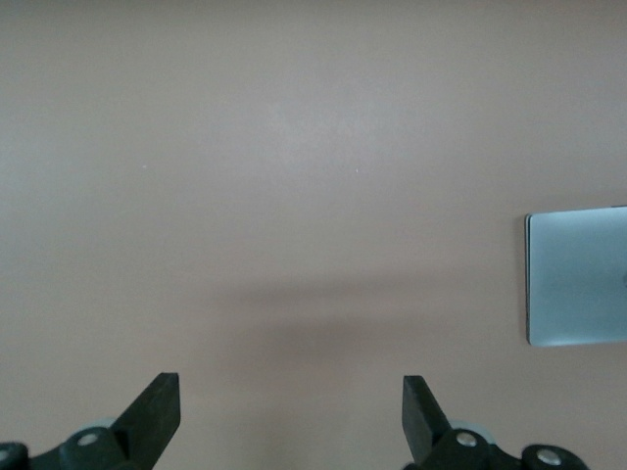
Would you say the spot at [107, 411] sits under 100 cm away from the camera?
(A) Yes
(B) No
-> (A)
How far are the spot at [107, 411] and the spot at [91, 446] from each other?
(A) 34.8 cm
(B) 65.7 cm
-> (B)
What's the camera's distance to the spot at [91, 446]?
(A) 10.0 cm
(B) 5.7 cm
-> (A)
